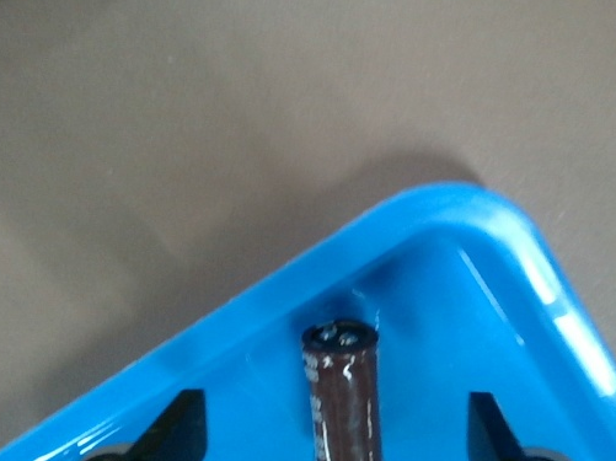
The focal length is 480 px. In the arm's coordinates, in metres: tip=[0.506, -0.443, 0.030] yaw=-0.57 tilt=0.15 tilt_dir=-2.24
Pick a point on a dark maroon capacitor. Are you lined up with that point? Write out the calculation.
Dark maroon capacitor: at (339, 348)
Going straight down, the gripper lands at: (337, 413)
Offset right in the image ≈ 0.002 m
Offset up in the image ≈ 0.023 m
Image right, in the arm's axes = (cos(yaw), sin(yaw)) = (cos(-0.57), sin(-0.57)) = (0.842, -0.540)
Image up, in the arm's axes = (-sin(yaw), cos(yaw)) = (0.540, 0.842)
Move = offset right * image right + offset up * image up = 0.002 * (0.842, -0.540) + 0.023 * (0.540, 0.842) = (0.014, 0.018) m
Target = tip + move = (0.506, -0.443) + (0.014, 0.018) = (0.520, -0.425) m
Distance to move = sqrt(0.014^2 + 0.018^2) = 0.023 m
Lined up (within 0.02 m)? 0.023 >= 0.02, so no
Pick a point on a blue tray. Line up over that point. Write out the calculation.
Blue tray: at (445, 268)
Going straight down, the gripper lands at: (337, 413)
Offset right in the image ≈ 0.042 m
Offset up in the image ≈ 0.044 m
Image right, in the arm's axes = (cos(yaw), sin(yaw)) = (cos(-0.57), sin(-0.57)) = (0.842, -0.540)
Image up, in the arm's axes = (-sin(yaw), cos(yaw)) = (0.540, 0.842)
Move = offset right * image right + offset up * image up = 0.042 * (0.842, -0.540) + 0.044 * (0.540, 0.842) = (0.059, 0.014) m
Target = tip + move = (0.506, -0.443) + (0.059, 0.014) = (0.565, -0.429) m
Distance to move = sqrt(0.059^2 + 0.014^2) = 0.061 m
Lined up before the move (within 0.02 m)? 0.061 >= 0.02, so no
